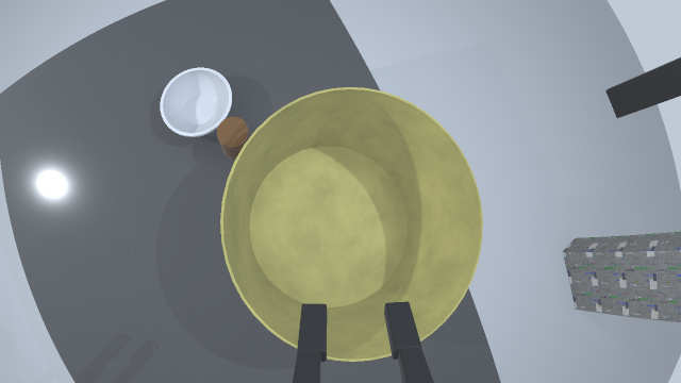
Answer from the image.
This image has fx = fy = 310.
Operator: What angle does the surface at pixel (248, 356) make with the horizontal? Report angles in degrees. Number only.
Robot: 0
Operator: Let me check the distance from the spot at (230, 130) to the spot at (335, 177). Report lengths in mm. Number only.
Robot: 148
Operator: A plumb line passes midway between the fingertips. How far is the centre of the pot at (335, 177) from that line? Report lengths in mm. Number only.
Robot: 67
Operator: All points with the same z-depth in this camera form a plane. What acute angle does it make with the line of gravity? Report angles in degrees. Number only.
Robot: 73
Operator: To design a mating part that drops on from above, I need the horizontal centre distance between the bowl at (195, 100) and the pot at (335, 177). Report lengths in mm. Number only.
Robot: 232
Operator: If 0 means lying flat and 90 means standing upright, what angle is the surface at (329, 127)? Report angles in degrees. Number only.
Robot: 81
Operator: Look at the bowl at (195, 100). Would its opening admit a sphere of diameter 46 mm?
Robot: yes
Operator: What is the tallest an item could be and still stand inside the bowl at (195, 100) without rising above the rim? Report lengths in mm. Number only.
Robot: 28
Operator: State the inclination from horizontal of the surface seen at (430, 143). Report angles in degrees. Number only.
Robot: 87
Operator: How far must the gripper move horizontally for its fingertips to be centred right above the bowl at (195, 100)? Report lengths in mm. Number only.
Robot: 227
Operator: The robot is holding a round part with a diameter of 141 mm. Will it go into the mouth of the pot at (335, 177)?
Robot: yes
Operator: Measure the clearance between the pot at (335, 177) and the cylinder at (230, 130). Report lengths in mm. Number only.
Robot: 24
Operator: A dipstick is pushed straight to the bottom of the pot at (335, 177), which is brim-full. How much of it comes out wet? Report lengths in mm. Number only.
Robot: 136
